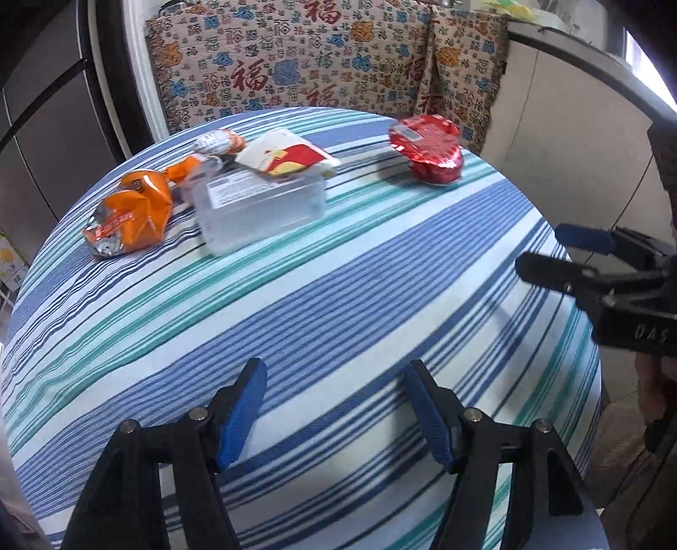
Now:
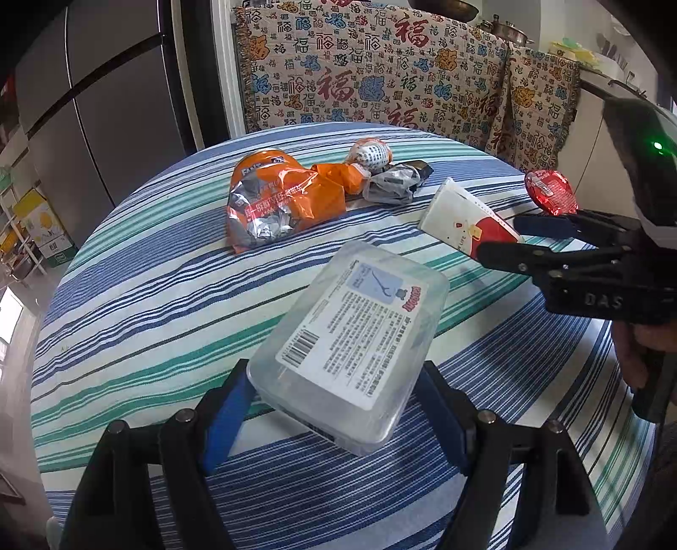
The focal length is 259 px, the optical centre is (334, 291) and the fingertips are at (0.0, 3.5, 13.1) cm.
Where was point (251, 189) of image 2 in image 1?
[103, 213]
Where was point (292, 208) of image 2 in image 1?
[122, 232]
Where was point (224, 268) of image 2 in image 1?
[97, 276]
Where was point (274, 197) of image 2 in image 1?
[113, 222]
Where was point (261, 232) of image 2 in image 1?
[103, 250]
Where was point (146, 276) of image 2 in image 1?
[58, 293]
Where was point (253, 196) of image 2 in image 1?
[103, 219]
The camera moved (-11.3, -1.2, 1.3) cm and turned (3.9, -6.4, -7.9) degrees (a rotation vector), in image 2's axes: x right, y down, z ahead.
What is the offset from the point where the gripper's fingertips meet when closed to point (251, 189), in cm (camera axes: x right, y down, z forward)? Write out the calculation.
Same point in image 1: (103, 213)
Lens distortion: too large to triangulate
Depth by eye ≈ 15.5 cm
Right of the camera ≈ -5.4 cm
Down from the camera ≈ -6.7 cm
Offset = (right, down, depth) − fingertips = (-5.4, -6.7, 15.5) − (0.0, 3.5, 13.1) = (-5.4, -10.2, 2.4) cm
Between the fingers? no
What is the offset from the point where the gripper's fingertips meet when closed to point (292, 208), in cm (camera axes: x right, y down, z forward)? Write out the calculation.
Same point in image 1: (122, 232)
Lens distortion: too large to triangulate
Depth by eye ≈ 16.7 cm
Right of the camera ≈ -2.8 cm
Down from the camera ≈ -5.5 cm
Offset = (right, down, depth) − fingertips = (-2.8, -5.5, 16.7) − (0.0, 3.5, 13.1) = (-2.8, -9.0, 3.6) cm
Between the fingers? no
